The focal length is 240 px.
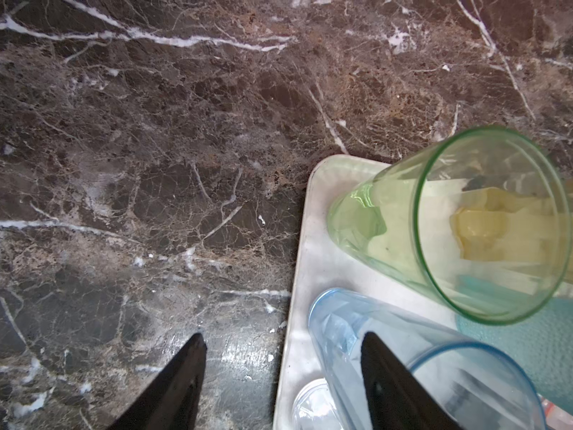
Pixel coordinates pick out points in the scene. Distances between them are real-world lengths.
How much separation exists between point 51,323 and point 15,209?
0.095 meters

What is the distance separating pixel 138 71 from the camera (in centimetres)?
21.9

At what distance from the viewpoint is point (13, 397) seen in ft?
0.646

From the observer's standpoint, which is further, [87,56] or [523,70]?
[523,70]

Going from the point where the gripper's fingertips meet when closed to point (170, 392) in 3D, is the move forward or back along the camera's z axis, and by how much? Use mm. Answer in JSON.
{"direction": "back", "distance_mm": 27}

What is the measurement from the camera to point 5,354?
19.6 centimetres

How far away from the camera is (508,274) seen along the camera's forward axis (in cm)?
12.9

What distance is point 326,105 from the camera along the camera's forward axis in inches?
9.82

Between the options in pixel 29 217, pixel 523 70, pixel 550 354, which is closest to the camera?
pixel 550 354

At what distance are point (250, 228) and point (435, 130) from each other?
0.748 feet

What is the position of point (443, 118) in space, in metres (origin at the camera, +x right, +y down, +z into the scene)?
(0.176, -0.101, 0.273)

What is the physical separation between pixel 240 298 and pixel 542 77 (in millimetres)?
431

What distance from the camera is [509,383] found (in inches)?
4.58

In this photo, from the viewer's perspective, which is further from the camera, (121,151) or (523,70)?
(523,70)

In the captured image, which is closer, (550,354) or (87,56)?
(550,354)

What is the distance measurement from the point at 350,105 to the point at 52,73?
27.9cm

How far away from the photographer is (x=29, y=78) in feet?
0.667

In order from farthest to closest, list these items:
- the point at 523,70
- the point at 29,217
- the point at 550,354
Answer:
the point at 523,70, the point at 29,217, the point at 550,354

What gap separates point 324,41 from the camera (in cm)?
25.1

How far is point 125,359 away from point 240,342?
0.326 feet

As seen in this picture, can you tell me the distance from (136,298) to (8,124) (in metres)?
0.177

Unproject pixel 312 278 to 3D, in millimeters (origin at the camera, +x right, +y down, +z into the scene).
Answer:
(25, 58, 238)

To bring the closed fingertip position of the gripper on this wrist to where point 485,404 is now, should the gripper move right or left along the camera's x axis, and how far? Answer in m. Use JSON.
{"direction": "right", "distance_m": 0.106}

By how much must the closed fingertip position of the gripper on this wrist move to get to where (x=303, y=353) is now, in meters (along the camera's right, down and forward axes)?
(0.018, 0.075, 0.139)

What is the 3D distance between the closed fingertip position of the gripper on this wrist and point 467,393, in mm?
119

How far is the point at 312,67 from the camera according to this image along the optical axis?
0.248 meters

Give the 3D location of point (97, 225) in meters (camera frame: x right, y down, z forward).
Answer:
(-0.167, 0.009, 0.210)
